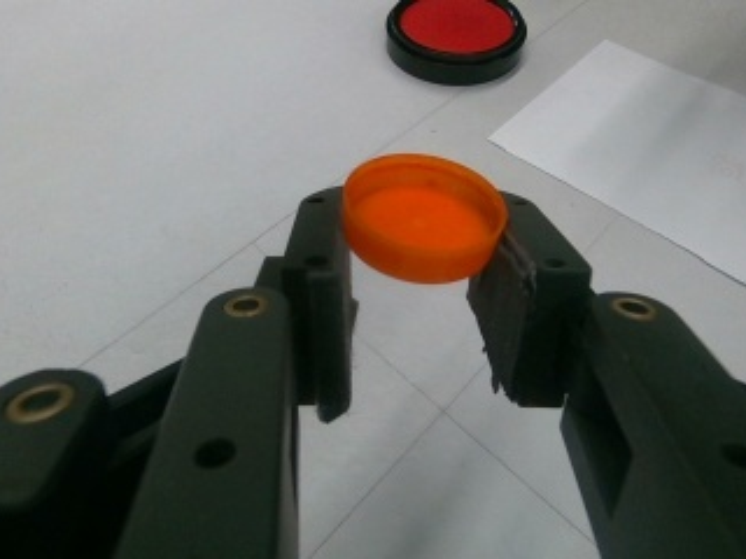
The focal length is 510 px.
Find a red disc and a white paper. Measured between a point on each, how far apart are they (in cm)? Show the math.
Red disc: pixel (455, 26), depth ~ 24.4 cm
White paper: pixel (721, 171), depth ~ 20.6 cm
Offset across the image ~ 13.0 cm
Depth offset = 24.4 - 20.6 = 3.8 cm
Distance = sqrt(offset across the image**2 + depth offset**2) = sqrt(13.0**2 + 3.8**2) = 13.5 cm
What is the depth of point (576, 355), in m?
0.08
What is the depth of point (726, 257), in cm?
18.1
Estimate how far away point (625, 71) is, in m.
0.24
